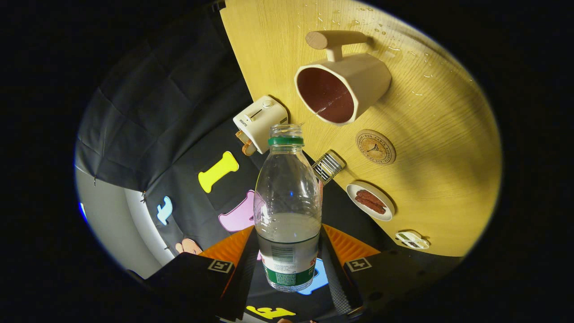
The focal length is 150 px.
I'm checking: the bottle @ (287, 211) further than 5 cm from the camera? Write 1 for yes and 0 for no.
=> 1
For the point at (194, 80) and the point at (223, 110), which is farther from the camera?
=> point at (223, 110)
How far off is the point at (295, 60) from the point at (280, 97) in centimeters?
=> 18.0
